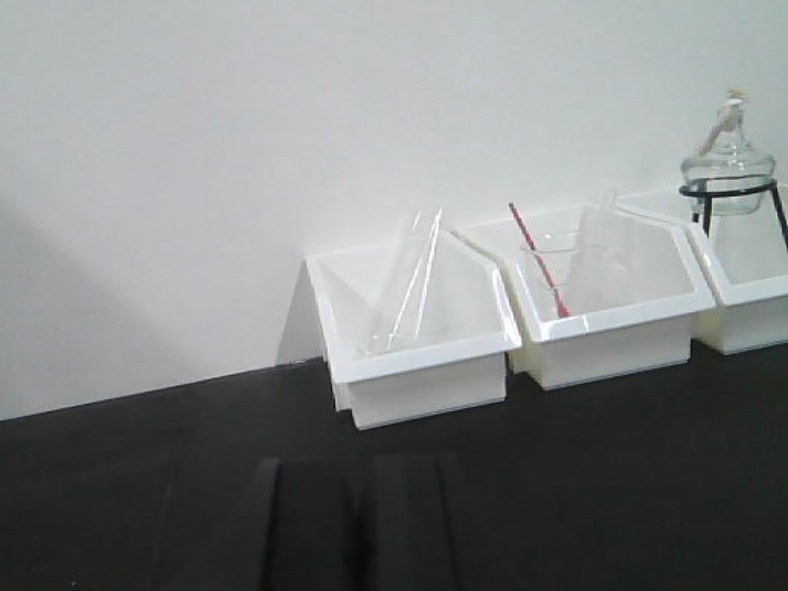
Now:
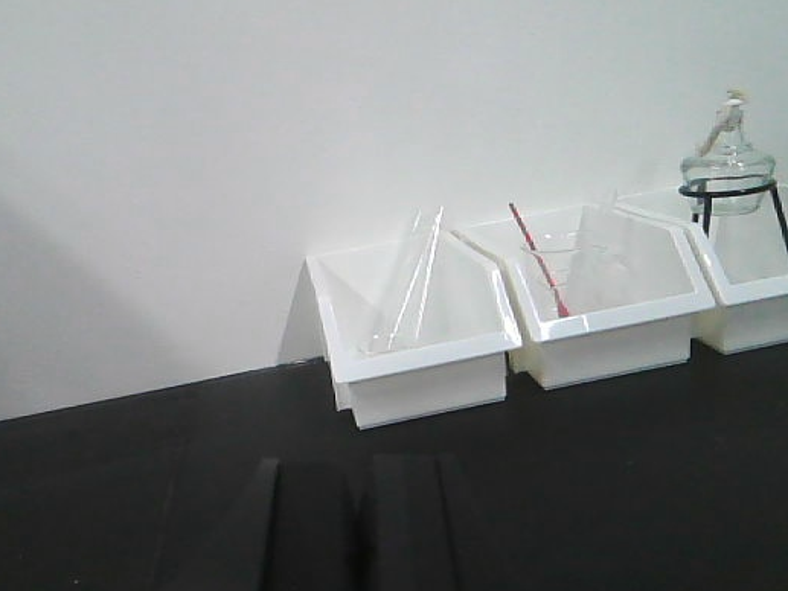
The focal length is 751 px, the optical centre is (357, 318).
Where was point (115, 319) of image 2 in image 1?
[114, 319]
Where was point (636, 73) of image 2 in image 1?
[636, 73]
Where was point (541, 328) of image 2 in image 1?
[541, 328]
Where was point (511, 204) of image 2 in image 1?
[510, 204]
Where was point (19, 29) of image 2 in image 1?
[17, 29]
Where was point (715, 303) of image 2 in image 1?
[715, 304]
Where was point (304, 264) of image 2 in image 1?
[303, 264]
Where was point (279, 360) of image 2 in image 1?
[278, 360]
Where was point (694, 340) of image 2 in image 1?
[694, 340]
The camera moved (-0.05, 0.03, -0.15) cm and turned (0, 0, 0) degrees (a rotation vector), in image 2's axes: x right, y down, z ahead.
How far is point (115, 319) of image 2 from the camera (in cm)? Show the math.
Same point in image 1: (114, 319)
Lens distortion: small
Without the rotation = (114, 319) rotated by (0, 0, 0) degrees = (114, 319)
Parallax in x = 114 - 115 = -1 px, too small to triangulate
Depth ~ 77.1 cm
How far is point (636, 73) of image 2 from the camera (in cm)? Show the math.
Same point in image 1: (636, 73)
Lens distortion: small
Without the rotation = (636, 73) rotated by (0, 0, 0) degrees = (636, 73)
Parallax in x = 636 - 636 = 0 px, too small to triangulate
Depth ~ 78.2 cm
